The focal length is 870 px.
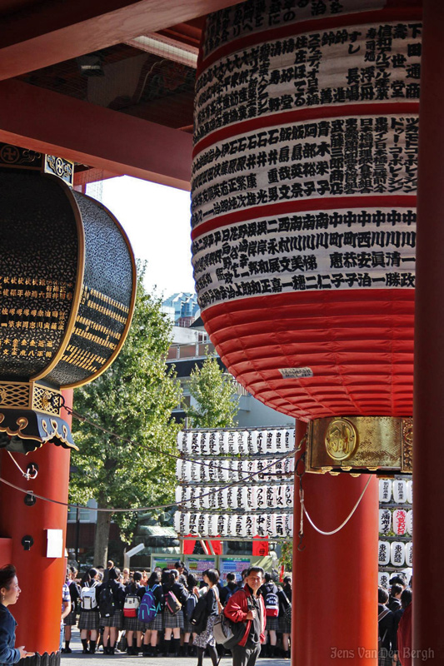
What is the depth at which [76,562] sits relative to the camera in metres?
25.4

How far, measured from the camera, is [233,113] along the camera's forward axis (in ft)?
7.50

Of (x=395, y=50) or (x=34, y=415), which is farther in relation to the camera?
(x=34, y=415)

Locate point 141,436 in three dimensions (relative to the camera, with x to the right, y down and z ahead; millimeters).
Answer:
(-1793, 2302, 19406)

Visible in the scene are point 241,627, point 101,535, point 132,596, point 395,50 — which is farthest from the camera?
point 101,535

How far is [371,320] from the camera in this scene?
2080 mm

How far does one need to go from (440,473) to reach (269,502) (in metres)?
12.3

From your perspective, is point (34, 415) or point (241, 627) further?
point (241, 627)

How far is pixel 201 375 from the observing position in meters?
23.0

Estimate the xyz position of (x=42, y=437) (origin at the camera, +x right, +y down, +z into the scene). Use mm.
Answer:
(-697, 405, 3387)

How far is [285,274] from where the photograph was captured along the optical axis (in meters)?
2.12

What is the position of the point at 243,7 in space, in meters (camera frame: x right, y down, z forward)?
(0.06, -0.88, 2.35)

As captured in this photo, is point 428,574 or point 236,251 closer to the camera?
point 428,574

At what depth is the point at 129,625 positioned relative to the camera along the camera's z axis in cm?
1326

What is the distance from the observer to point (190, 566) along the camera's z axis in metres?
22.3

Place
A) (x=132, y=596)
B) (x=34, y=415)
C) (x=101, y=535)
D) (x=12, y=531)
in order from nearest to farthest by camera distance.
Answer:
(x=34, y=415), (x=12, y=531), (x=132, y=596), (x=101, y=535)

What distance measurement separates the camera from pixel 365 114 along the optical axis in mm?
2062

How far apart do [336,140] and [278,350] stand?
0.55 metres

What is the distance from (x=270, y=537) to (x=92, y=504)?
15106 millimetres

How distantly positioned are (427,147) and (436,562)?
820mm

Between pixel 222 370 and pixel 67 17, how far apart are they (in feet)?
71.6

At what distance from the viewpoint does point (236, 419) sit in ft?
96.6

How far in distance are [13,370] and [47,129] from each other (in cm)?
103
